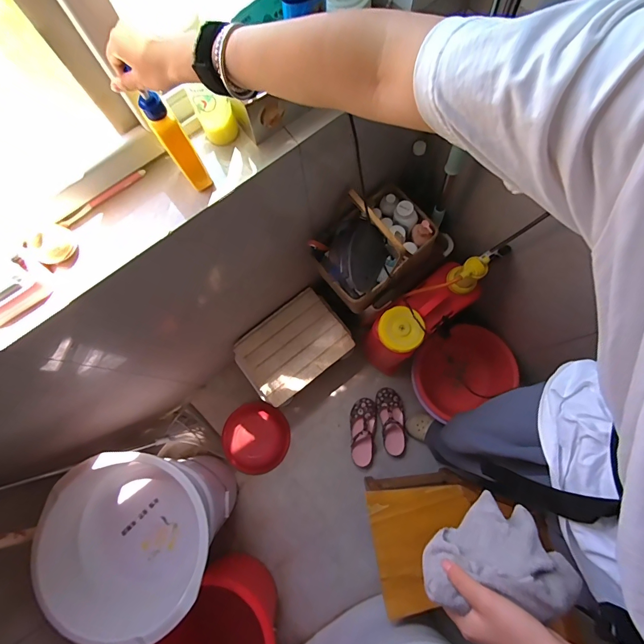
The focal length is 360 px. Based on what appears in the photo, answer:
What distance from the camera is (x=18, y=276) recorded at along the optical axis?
0.56m

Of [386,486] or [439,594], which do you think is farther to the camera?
[386,486]

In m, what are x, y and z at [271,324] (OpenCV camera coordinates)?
(-0.171, 0.008, 1.220)

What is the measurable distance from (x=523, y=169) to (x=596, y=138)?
53mm

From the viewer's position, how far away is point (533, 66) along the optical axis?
184 mm

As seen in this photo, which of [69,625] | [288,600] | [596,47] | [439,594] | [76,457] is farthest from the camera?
[288,600]

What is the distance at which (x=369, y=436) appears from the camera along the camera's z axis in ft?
4.13

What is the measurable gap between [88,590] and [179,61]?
1.10 metres

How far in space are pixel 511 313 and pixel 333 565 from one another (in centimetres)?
104.3

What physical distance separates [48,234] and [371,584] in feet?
4.45

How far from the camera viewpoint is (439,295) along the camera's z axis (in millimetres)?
1024

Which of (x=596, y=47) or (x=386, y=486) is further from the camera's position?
(x=386, y=486)

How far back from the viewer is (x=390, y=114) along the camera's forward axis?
0.930 feet

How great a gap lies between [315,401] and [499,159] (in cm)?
121.2

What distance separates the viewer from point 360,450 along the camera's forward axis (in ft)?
4.20

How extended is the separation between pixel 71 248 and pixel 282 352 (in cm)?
71.2

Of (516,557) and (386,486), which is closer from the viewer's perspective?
(516,557)

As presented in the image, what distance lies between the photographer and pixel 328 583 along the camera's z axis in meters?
1.23

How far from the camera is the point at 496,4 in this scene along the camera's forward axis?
0.53m

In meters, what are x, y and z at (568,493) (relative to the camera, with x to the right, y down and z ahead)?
(0.302, 0.210, 0.438)

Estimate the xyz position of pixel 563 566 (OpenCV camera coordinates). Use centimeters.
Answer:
(26.1, 26.4, 38.8)

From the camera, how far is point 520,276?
97.9 cm

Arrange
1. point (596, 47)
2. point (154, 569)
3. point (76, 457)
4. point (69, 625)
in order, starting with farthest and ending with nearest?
point (76, 457) > point (154, 569) > point (69, 625) > point (596, 47)
